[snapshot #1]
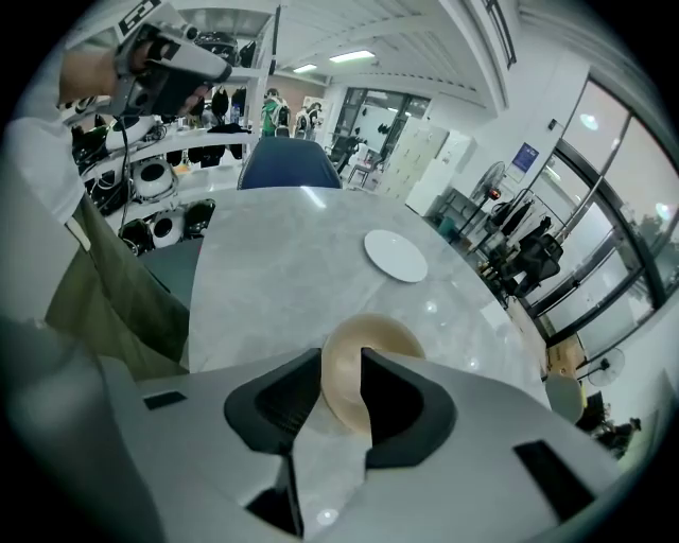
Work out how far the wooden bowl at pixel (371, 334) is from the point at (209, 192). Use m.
1.488
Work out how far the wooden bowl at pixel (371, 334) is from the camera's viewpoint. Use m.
0.182
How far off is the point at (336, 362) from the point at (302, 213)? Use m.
0.311
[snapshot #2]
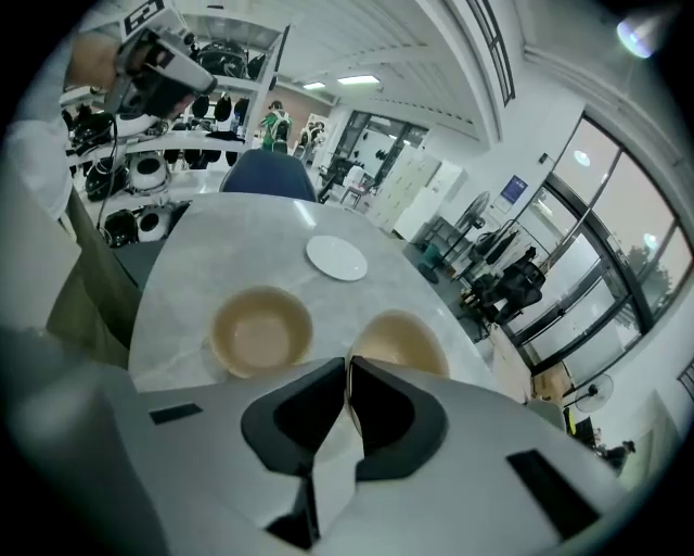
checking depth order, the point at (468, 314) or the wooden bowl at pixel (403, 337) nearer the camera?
wooden bowl at pixel (403, 337)
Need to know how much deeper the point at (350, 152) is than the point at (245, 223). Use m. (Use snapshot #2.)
4.119
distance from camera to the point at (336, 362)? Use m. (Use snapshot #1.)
0.167
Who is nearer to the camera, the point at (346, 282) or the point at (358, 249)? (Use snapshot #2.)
point at (346, 282)
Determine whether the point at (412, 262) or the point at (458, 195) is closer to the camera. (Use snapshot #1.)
point at (412, 262)
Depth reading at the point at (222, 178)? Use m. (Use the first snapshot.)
1.028
